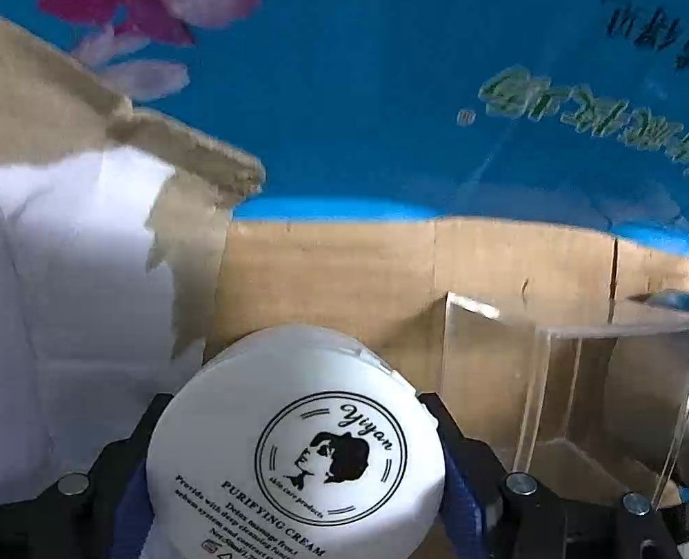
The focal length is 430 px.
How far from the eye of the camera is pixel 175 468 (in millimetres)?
82

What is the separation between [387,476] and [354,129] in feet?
0.266

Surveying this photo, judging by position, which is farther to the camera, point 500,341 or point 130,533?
point 500,341

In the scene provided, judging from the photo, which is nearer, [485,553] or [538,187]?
[485,553]

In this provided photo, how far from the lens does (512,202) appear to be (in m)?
0.130

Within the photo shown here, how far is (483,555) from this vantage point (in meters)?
0.067

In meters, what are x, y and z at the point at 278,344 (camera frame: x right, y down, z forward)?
(-0.014, 0.014, 0.088)

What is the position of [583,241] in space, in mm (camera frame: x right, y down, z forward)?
(93, -15, 144)

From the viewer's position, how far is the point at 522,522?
0.066 m

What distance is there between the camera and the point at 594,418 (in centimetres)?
14.5

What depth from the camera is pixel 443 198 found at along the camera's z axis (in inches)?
5.08

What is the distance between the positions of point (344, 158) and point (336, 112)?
0.019 m

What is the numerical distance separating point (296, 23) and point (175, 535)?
11.5 centimetres

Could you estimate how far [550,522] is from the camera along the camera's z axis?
0.211 feet

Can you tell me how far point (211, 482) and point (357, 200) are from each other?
0.091 m

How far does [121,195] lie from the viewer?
98 millimetres

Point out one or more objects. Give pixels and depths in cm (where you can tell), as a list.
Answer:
- clear plastic box (561, 405)
- white cream jar (297, 460): 8.4 cm

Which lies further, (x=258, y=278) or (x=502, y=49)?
(x=258, y=278)
